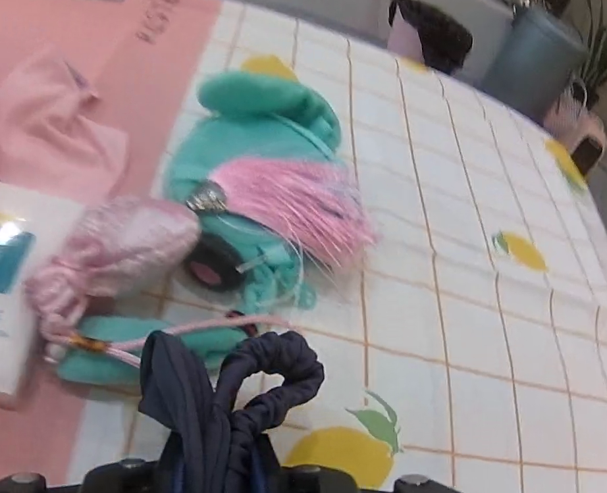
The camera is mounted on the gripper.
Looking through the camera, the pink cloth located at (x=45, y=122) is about 23.7 centimeters away.
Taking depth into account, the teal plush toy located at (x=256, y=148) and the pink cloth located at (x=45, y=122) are 11.5 centimeters apart.
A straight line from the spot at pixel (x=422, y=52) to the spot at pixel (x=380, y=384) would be 120.7 centimeters long.
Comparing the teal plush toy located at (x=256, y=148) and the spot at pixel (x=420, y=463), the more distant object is the teal plush toy located at (x=256, y=148).
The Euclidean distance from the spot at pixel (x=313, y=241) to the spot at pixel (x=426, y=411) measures 9.8 centimeters.
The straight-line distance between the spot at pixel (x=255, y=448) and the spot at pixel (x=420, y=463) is 11.8 centimeters.
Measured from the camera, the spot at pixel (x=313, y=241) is 22.7 centimeters away.
